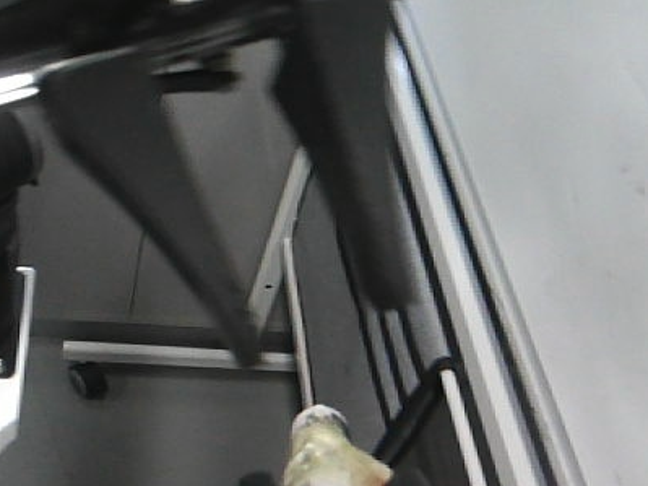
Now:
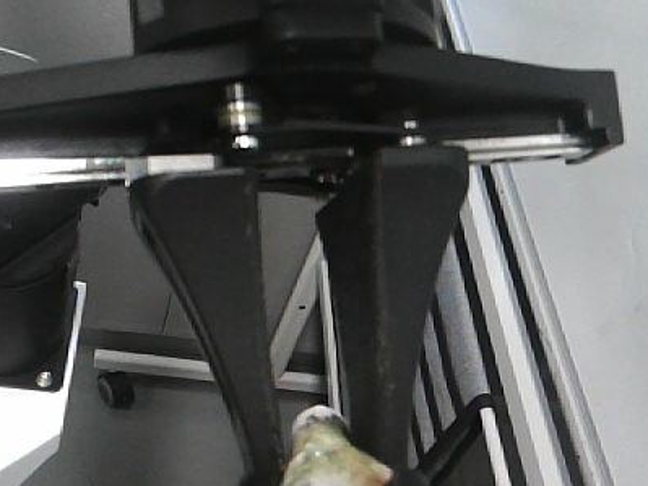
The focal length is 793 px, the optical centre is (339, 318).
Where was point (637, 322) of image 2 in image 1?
[580, 273]
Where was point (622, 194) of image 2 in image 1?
[561, 147]
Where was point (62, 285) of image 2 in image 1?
[4, 269]
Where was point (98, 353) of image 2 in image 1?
[66, 345]
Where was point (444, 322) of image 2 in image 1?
[401, 288]
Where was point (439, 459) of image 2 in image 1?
[406, 425]
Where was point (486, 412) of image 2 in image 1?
[446, 374]
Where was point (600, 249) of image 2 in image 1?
[543, 204]
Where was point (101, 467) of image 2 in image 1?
[78, 458]
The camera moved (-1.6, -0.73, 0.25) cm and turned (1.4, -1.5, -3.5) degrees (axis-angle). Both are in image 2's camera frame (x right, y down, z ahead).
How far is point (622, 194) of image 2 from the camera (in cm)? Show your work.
Same point in image 1: (561, 147)
Lens distortion: small
Without the rotation = (561, 147) rotated by (-1.4, 1.5, 3.5) degrees = (592, 180)
Disparity in x = 592 - 622 = -30 px
Pixels from centre = 592 - 339 = 253 px
Depth = (focal length * move right - pixels from centre * move ahead) / disparity = (793 * (-1.6) - 253 * 0.25) / (-30) = (-1268.8 - 63.25) / (-30) = -1332.05 / (-30) = 44.4 cm
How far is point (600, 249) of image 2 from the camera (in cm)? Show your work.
Same point in image 1: (543, 204)
Lens distortion: small
Without the rotation = (543, 204) rotated by (-1.4, 1.5, 3.5) degrees = (571, 236)
Disparity in x = 571 - 600 = -29 px
Pixels from centre = 571 - 339 = 232 px
Depth = (focal length * move right - pixels from centre * move ahead) / disparity = (793 * (-1.6) - 232 * 0.25) / (-29) = (-1268.8 - 58) / (-29) = -1326.8 / (-29) = 45.8 cm
